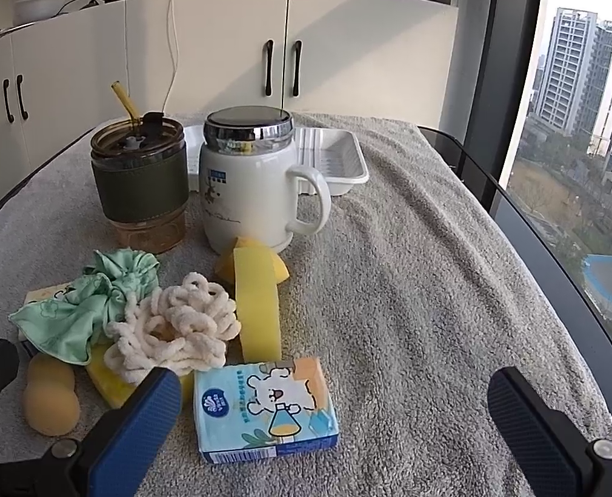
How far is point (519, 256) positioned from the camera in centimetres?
35.9

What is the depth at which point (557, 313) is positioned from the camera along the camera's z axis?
0.286 meters

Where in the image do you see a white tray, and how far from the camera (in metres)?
(332, 159), 0.530 metres

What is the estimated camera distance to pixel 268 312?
0.217 metres

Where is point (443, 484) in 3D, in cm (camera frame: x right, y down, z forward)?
(7.5, 13.2, 16.6)

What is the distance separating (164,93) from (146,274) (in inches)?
28.14

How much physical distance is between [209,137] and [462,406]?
10.67 inches

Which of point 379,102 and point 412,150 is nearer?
point 412,150

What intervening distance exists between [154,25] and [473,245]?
0.801m

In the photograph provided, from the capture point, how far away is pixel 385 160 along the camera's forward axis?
1.687 ft

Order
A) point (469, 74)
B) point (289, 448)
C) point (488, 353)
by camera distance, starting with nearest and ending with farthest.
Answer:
1. point (289, 448)
2. point (488, 353)
3. point (469, 74)

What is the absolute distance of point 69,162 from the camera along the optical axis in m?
0.526

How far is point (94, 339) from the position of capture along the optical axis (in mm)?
186

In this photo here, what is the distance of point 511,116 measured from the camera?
2.420 feet

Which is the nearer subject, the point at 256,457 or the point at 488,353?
the point at 256,457

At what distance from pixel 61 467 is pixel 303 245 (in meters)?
0.295

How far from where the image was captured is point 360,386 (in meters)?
0.224

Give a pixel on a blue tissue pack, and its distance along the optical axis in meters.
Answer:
[266,407], 0.183 meters

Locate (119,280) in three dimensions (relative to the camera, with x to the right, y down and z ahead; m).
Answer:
(-0.120, 0.019, 0.216)
